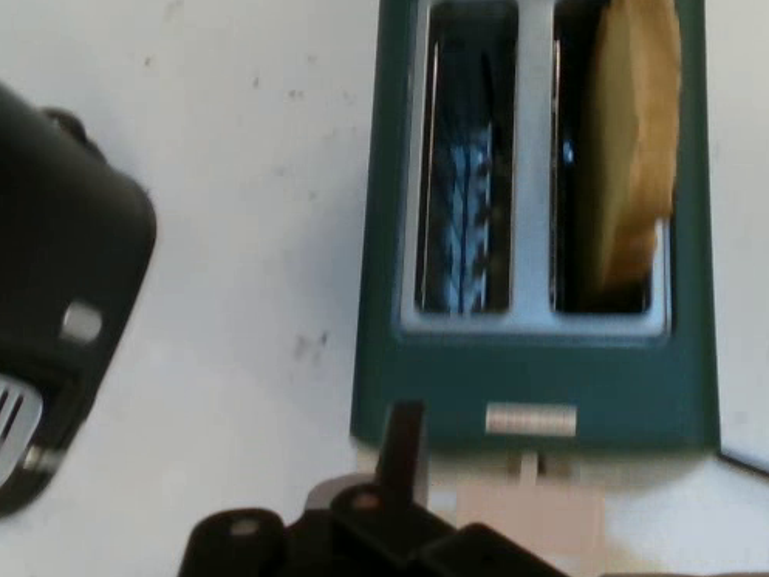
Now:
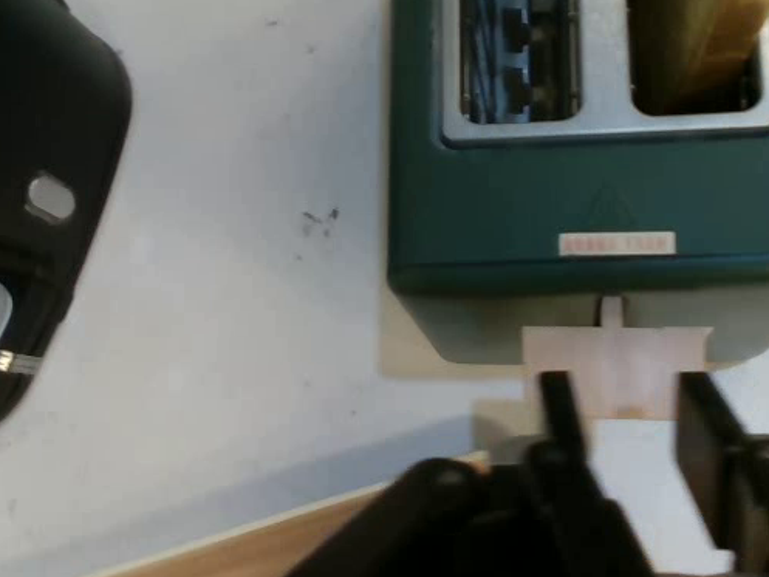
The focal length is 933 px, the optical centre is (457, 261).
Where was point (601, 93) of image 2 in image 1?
[526, 298]
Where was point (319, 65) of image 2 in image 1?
[319, 208]
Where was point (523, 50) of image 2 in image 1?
[485, 224]
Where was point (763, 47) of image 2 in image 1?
[654, 269]
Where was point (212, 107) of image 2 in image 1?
[225, 240]
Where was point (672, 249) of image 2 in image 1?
[573, 432]
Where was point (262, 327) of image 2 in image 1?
[255, 437]
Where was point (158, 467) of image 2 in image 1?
[159, 558]
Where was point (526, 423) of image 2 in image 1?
hidden
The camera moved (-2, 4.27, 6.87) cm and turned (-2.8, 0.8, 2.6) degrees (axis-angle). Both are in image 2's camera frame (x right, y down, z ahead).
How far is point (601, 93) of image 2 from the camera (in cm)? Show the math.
Match in image 1: (526, 298)
Lens distortion: small
Corrected for the turn = (526, 298) rotated by (2.8, -0.8, -2.6) degrees = (513, 250)
Parallax in y = 250 − 93 = 157 px
Pixels from centre = 250 − 261 = -11 px
Depth = (focal length × move down − pixels from centre × move ahead) ÷ parallax = (933 × 4.27 − (-11) × 6.87) ÷ 157 = (3983.91 − (-75.57)) ÷ 157 = 4059.48 ÷ 157 = 25.9 cm
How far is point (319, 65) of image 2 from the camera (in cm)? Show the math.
Match in image 1: (319, 208)
Lens distortion: small
Corrected for the turn = (319, 208) rotated by (2.8, -0.8, -2.6) degrees = (302, 169)
Parallax in y = 169 − 65 = 104 px
Pixels from centre = 169 − 261 = -92 px
Depth = (focal length × move down − pixels from centre × move ahead) ÷ parallax = (933 × 4.27 − (-92) × 6.87) ÷ 104 = (3983.91 − (-632.04)) ÷ 104 = 4615.95 ÷ 104 = 44.4 cm
